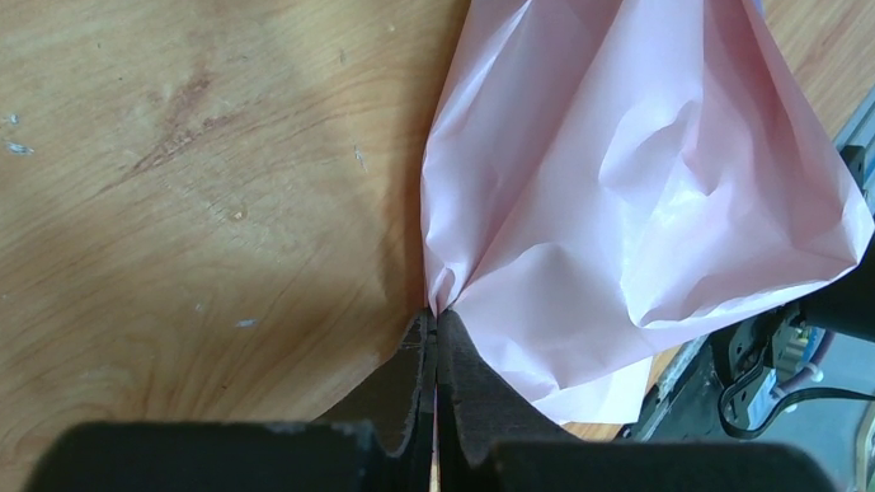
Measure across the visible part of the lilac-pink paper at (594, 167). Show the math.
True size ≈ 10.9 cm
Opposite edges: (424, 254), (788, 70)
Size in the image = √((788 − 424)² + (254 − 70)²) = 408 px
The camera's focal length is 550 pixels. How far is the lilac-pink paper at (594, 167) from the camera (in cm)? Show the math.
Depth = focal length × true size ÷ size in the image = 550 × 10.9 ÷ 408 = 14.7 cm
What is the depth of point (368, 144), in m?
0.131
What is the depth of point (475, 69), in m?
0.137
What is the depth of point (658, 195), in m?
0.141
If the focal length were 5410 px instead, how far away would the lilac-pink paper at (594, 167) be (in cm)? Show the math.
Depth = focal length × true size ÷ size in the image = 5410 × 10.9 ÷ 408 = 144.5 cm
